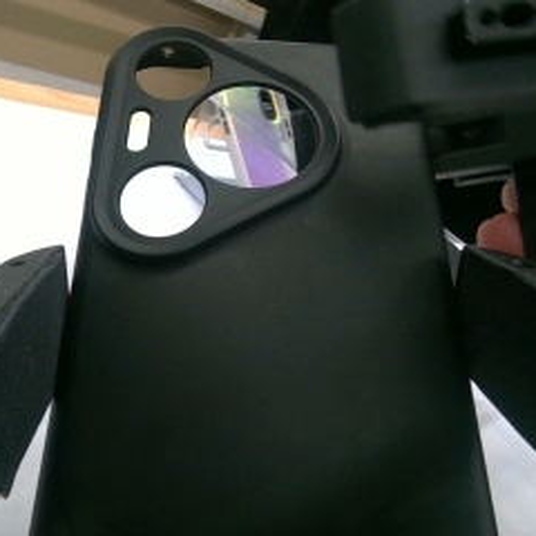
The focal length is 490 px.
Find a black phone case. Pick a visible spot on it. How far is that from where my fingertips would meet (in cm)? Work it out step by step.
Where the fingertips would meet: at (253, 276), depth ≈ 11.2 cm
Black phone case: at (264, 403), depth ≈ 7.6 cm
Ahead = object depth - fingertip depth = 7.6 - 11.2 = -3.6 cm
Right of the fingertips ≈ -0.1 cm
Down from the fingertips ≈ 1.9 cm
Distance = √(ahead² + right² + down²) = √((-3.6)² + (-0.1)² + 1.9²) = 4.1 cm
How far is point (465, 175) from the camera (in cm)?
14.8
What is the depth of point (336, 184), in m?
0.09
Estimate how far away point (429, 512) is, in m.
0.07
